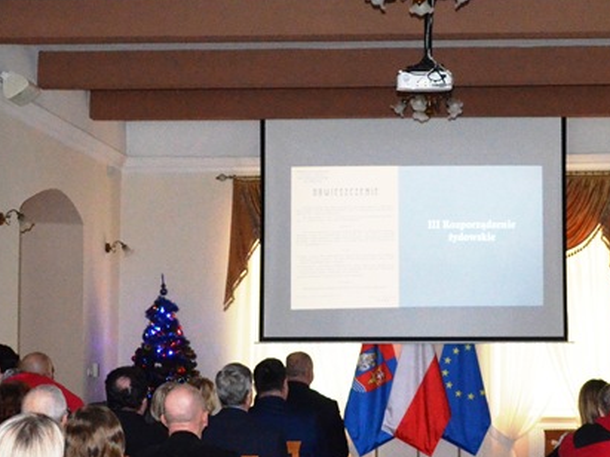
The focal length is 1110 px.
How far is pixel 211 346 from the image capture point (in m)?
11.5

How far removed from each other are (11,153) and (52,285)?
2.21 metres

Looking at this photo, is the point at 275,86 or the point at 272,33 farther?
the point at 275,86

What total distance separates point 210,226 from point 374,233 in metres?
2.60

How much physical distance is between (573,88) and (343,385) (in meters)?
3.87

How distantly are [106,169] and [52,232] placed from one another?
871 mm

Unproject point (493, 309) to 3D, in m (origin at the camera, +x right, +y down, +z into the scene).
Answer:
(1.63, 0.70, 9.54)

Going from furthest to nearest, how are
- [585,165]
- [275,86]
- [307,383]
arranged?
[585,165]
[275,86]
[307,383]

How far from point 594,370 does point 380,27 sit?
5.27 metres

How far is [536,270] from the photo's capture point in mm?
9550

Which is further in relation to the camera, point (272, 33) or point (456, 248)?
point (456, 248)

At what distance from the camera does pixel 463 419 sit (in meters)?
11.1

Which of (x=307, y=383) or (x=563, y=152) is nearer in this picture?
(x=307, y=383)

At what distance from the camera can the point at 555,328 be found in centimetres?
952

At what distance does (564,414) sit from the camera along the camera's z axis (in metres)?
11.4

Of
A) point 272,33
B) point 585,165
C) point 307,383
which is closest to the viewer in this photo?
point 307,383

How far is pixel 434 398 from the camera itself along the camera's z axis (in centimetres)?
1116

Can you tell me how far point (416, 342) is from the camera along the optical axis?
10.1 m

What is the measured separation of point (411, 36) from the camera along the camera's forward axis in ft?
25.3

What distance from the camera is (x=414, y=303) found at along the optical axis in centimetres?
958

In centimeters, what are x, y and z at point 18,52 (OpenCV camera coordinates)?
(-226, -138, 901)

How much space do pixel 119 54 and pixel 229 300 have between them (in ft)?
10.3

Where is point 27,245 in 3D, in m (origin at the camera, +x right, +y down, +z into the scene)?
(-2.71, 0.17, 10.99)
